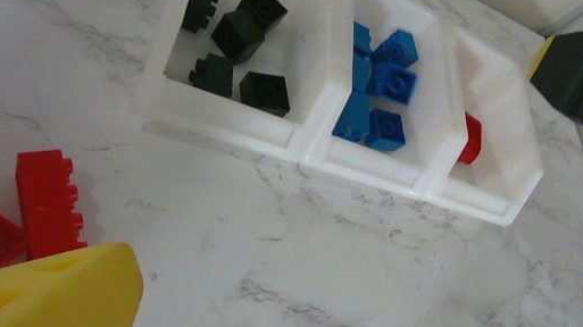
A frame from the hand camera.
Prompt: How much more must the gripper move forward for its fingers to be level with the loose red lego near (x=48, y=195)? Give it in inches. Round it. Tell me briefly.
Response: 4 inches along the approach axis.

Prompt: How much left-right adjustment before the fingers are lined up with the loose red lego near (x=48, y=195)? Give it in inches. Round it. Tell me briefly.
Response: From here, 6 inches left.

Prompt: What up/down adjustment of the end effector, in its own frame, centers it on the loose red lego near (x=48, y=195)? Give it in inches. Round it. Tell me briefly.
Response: Move 3 inches down.

